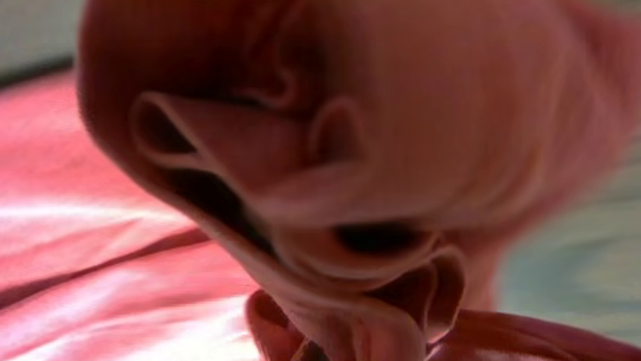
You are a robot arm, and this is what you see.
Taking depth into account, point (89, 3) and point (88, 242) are 8 cm apart.
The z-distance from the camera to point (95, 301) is 18 cm.
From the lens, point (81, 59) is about 13 cm away.
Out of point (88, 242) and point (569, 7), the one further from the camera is point (88, 242).
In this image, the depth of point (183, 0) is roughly 12 cm.
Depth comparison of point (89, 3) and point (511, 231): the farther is point (511, 231).
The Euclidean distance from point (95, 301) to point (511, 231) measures 16 cm.
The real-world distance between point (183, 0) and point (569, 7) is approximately 10 cm.
